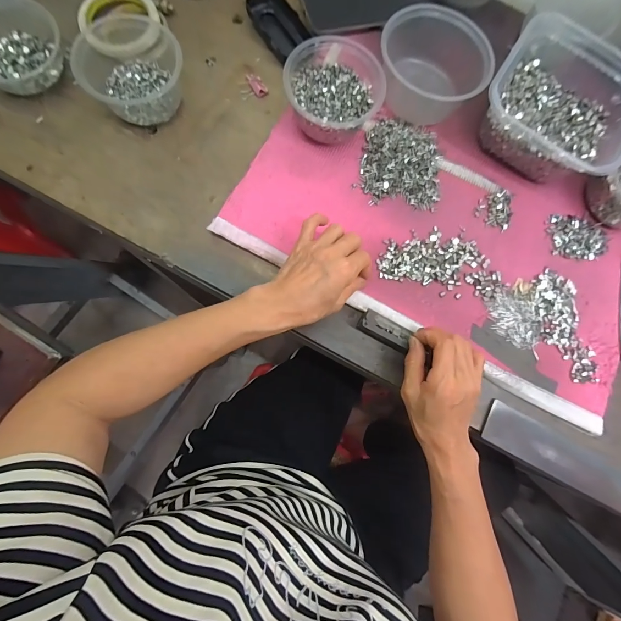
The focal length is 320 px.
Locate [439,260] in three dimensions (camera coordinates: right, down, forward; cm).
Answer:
(16.0, -6.2, 40.3)

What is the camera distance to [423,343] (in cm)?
34.8

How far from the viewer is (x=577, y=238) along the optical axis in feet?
1.387

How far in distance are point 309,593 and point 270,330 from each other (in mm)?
209

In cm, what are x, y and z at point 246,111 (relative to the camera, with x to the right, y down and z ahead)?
(-8.5, -26.5, 43.2)

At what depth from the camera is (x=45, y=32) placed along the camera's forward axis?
1.292ft

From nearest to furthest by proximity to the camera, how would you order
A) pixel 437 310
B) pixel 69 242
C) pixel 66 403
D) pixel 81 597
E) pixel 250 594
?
pixel 81 597
pixel 250 594
pixel 66 403
pixel 437 310
pixel 69 242

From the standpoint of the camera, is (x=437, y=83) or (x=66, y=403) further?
(x=437, y=83)

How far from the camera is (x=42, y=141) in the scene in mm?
397

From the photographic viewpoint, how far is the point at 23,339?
0.387 meters

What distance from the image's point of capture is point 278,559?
0.820ft

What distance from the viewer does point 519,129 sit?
38.8 cm

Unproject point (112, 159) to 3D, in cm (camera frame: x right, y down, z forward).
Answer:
(-24.3, -18.6, 39.9)

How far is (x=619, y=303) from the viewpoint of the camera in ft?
1.382

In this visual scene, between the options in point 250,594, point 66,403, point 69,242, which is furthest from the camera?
point 69,242

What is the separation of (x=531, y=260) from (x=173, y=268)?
1.490 feet

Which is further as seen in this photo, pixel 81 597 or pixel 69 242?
pixel 69 242

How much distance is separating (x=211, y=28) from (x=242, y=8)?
53 mm

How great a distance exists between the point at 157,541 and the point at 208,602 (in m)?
0.050

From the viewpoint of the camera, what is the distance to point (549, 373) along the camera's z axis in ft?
1.296

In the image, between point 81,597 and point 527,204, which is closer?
point 81,597

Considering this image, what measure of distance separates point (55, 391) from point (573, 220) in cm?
61.0

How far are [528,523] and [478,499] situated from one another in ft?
2.677
